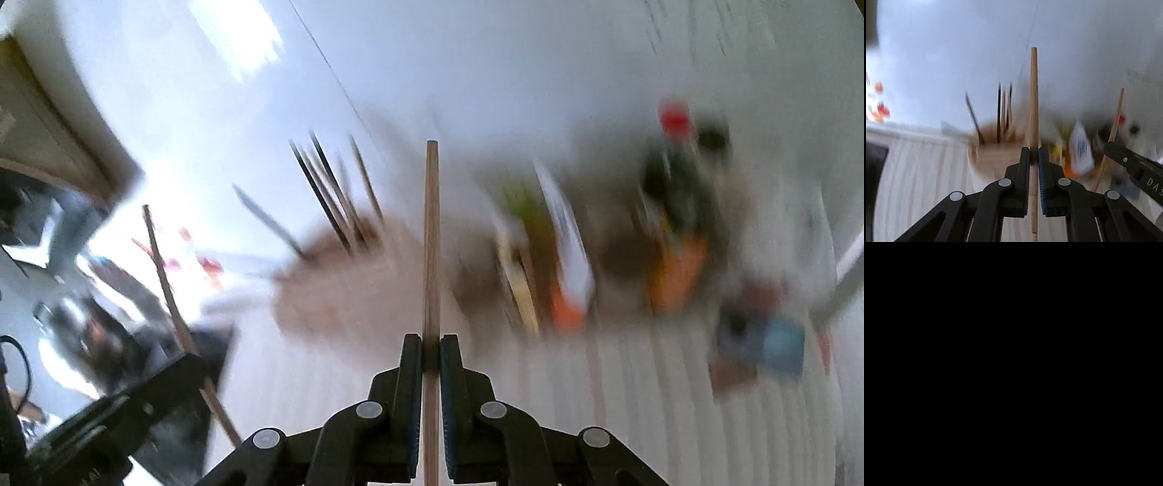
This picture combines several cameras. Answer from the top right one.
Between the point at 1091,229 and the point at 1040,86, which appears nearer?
the point at 1091,229

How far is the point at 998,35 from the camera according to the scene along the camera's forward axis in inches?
11.07

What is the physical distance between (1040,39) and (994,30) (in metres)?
0.10

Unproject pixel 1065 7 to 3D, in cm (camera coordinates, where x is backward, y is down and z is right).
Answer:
(-23.3, -21.6, 9.1)

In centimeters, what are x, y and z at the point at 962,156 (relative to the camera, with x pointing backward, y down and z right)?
(-48.3, 11.5, -17.0)

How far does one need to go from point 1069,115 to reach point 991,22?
1.131 ft

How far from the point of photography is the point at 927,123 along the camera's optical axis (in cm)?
47.0

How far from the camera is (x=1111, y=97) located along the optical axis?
0.41 metres

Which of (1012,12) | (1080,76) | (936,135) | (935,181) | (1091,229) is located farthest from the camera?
(936,135)

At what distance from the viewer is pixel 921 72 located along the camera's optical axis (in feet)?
1.09

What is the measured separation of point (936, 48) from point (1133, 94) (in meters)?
0.58

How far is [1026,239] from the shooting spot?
0.34 metres

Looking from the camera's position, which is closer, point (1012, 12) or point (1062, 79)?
point (1012, 12)

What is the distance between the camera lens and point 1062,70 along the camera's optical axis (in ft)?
1.14

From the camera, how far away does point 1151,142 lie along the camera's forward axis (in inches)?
17.47

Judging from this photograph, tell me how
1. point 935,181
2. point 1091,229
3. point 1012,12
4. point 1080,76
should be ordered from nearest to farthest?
point 1091,229
point 1012,12
point 1080,76
point 935,181

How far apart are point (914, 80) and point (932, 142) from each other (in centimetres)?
22.8

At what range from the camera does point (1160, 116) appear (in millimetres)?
410

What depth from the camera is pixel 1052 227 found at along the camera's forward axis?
0.37 m

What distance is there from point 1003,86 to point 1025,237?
16.04 inches

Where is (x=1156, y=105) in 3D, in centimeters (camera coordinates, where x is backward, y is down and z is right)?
(-42.5, -5.1, 54.1)

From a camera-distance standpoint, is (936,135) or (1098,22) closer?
(1098,22)

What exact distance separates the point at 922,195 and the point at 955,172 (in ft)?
0.44
